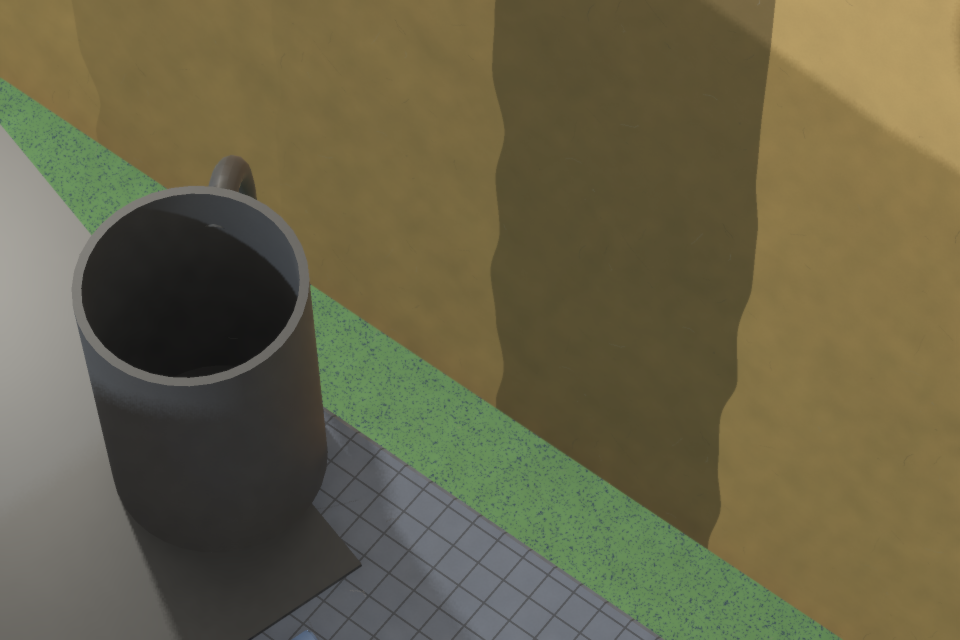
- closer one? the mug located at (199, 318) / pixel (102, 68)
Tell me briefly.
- The mug located at (199, 318) is closer to the camera.
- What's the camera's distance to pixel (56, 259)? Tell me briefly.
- 3.5 ft or so.
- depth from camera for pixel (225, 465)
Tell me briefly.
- The depth is 3.1 ft.
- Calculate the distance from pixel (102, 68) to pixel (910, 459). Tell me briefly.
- My estimate is 1.9 ft.
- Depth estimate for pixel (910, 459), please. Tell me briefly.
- The depth is 5.0 ft.
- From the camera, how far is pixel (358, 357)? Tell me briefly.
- 6.0 ft, roughly.
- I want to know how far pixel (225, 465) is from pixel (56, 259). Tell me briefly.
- roughly 0.5 ft
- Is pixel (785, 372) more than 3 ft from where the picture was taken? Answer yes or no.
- Yes.
